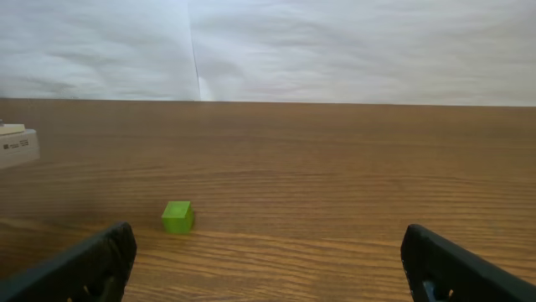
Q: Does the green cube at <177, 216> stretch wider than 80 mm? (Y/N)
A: N.
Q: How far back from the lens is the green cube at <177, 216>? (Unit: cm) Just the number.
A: 31
